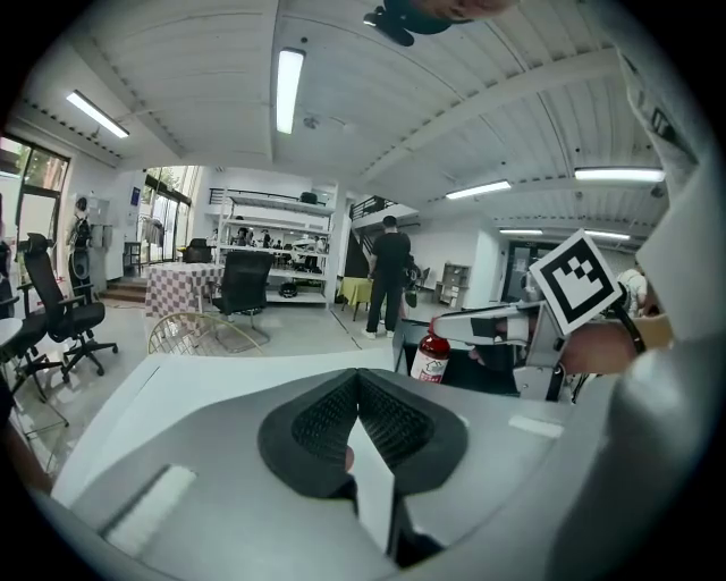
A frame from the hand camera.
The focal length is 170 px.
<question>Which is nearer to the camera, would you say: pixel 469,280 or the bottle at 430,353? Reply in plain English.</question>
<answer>Of the two, pixel 469,280 and the bottle at 430,353, the one nearest the camera is the bottle at 430,353.</answer>
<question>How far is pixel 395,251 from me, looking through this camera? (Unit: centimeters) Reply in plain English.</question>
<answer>The camera is separated from pixel 395,251 by 213.6 centimeters.</answer>
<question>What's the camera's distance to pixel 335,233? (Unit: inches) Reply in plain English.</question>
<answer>Pixel 335,233 has a depth from the camera of 141.9 inches.</answer>
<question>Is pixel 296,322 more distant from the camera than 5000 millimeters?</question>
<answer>nope</answer>
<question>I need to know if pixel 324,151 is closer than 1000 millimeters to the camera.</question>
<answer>nope</answer>
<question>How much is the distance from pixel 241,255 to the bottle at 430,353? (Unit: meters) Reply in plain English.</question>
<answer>distance from pixel 241,255 to the bottle at 430,353 is roughly 1.737 meters</answer>
